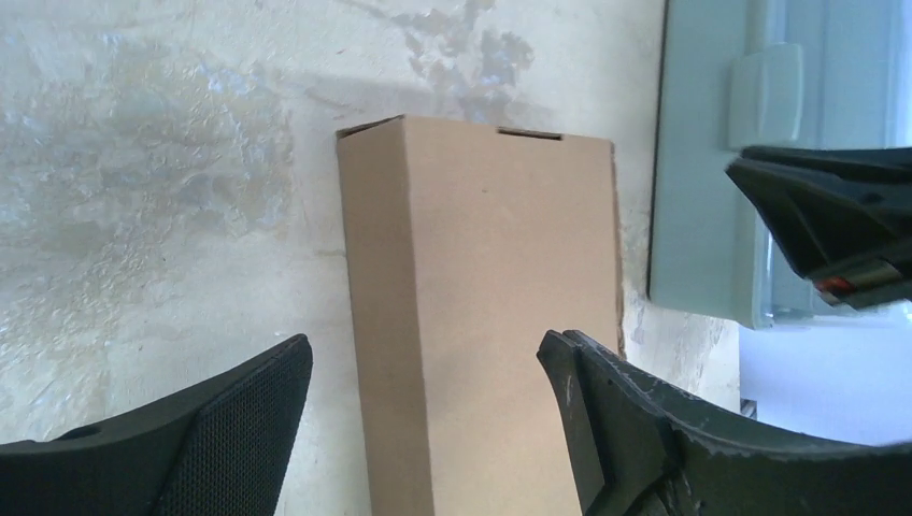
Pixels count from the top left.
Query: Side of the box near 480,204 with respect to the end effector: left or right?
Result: right
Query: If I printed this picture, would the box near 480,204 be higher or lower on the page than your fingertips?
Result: higher
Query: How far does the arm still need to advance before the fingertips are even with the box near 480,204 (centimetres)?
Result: 9.6
